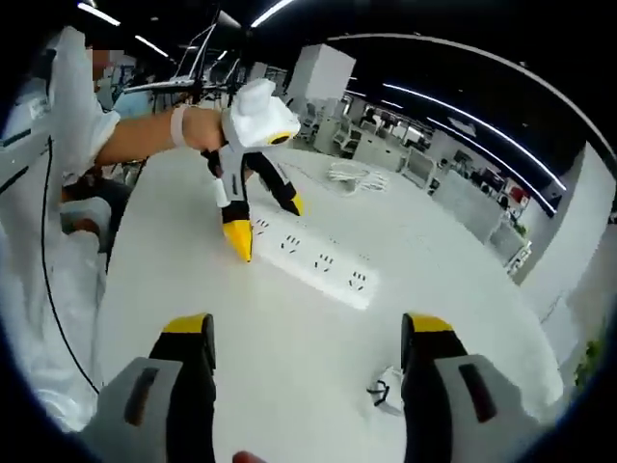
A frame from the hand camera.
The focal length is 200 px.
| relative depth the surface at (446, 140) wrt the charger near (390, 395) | 3.97 m |
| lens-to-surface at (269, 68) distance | 4.38 m |
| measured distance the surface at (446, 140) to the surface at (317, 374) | 5.99 m |
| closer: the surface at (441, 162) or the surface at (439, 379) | the surface at (439, 379) |
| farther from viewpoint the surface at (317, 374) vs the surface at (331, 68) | the surface at (331, 68) |
